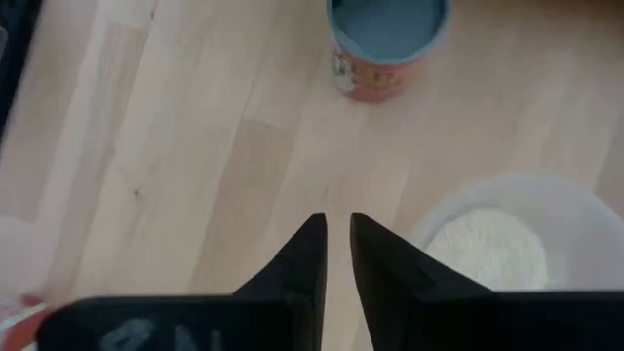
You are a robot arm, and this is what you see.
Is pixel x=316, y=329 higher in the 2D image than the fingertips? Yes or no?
no
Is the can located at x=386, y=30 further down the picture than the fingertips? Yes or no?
no
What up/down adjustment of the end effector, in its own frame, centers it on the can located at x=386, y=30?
0.069 meters up
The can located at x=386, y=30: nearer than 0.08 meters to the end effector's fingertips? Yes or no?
no
